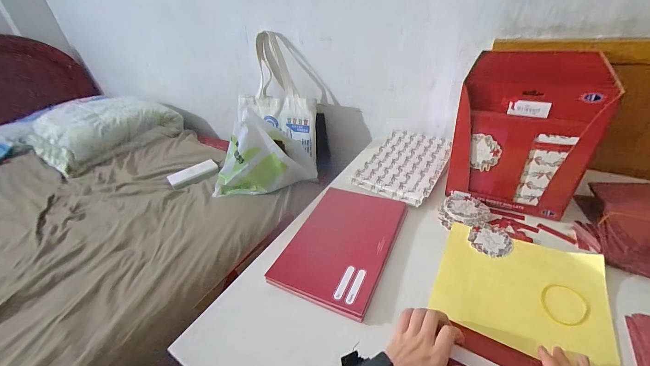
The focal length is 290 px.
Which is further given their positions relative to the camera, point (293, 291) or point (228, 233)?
point (228, 233)

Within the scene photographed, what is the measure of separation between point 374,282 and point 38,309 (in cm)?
73.9

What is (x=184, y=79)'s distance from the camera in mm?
1255

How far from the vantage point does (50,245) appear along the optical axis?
2.595 feet

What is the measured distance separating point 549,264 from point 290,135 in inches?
29.53

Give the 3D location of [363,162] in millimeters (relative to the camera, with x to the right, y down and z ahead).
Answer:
(98, -52, 718)

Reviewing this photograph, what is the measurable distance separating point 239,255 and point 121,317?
0.262 metres

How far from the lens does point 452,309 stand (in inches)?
16.13

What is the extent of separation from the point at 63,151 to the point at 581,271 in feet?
5.371

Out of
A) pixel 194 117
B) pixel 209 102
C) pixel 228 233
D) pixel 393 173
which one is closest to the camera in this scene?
pixel 393 173

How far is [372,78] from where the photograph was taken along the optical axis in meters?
0.851

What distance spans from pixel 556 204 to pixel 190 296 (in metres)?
0.757

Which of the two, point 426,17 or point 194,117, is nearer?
point 426,17

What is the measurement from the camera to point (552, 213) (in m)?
0.520

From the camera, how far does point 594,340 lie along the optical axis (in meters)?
0.360

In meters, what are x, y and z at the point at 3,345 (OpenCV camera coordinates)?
(-0.633, 0.320, 0.560)

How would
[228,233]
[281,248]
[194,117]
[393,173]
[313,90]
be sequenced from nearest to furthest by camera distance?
1. [281,248]
2. [393,173]
3. [228,233]
4. [313,90]
5. [194,117]

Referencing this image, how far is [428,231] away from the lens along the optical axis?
0.549 m

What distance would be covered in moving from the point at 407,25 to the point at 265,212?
625 millimetres

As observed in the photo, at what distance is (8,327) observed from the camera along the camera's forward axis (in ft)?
1.924

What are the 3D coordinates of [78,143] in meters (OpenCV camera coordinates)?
(-0.952, -0.153, 1.098)

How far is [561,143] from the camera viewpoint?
45.3 centimetres
